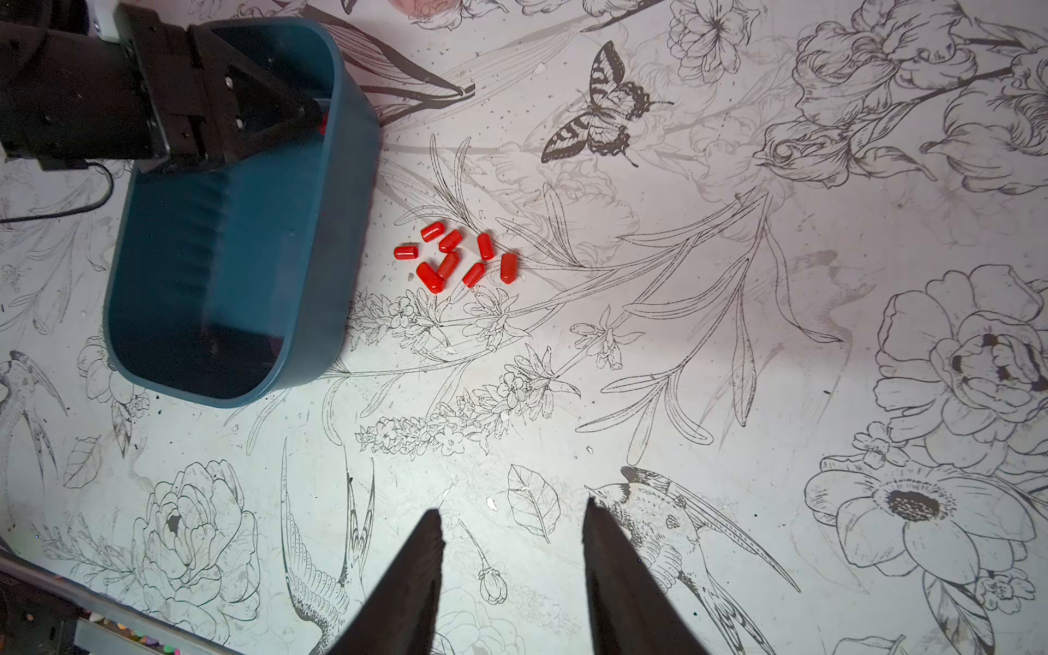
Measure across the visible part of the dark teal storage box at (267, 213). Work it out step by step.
True size ≈ 17.7 cm
Edges: (130, 186), (364, 233)
Apparent size = √((364 - 130)² + (233 - 186)²) = 239 px
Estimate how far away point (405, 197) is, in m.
0.290
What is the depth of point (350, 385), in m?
0.286
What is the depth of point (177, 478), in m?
0.317
